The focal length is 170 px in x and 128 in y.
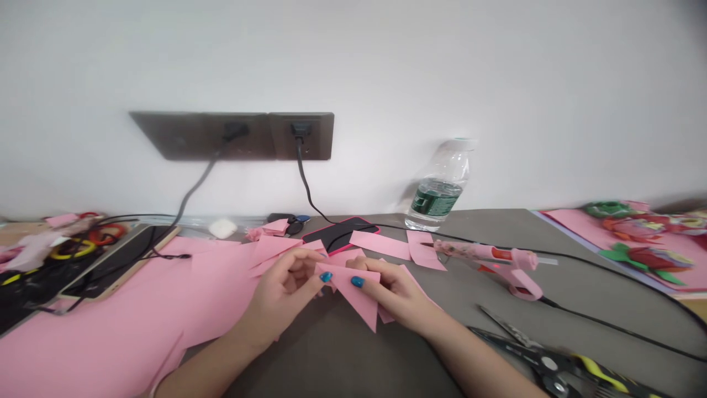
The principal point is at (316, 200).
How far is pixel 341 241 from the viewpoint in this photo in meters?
0.356

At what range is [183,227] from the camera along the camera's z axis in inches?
13.96

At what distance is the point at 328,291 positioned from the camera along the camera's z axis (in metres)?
0.229

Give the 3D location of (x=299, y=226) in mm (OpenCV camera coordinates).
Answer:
(-36, 73, 358)

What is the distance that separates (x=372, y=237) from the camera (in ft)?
1.053

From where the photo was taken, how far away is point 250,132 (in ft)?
0.769

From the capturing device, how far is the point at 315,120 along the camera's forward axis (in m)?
0.221

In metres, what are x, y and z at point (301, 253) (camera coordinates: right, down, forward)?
(-0.018, 0.085, 0.208)

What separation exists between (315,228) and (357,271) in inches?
6.87

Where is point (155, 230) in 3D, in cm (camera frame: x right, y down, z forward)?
(-37.4, 9.4, 39.9)

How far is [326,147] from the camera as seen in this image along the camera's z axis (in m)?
0.255

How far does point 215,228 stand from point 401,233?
36.2 cm

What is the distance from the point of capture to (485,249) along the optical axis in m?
0.226

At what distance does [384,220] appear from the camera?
0.382 metres

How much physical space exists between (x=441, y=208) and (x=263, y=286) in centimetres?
30.7

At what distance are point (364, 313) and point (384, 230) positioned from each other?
19.5 centimetres

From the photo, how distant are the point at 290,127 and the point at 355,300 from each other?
0.928 feet
